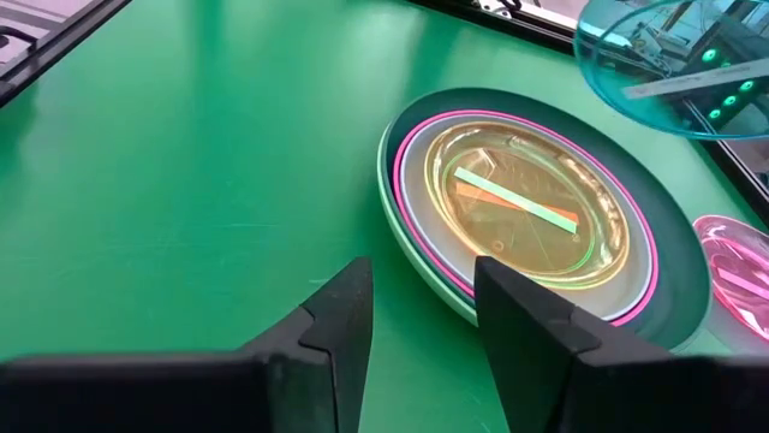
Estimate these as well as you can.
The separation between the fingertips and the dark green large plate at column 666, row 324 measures 20.5 cm.
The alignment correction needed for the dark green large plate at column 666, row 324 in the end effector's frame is 15.8 cm right and 8.6 cm down.
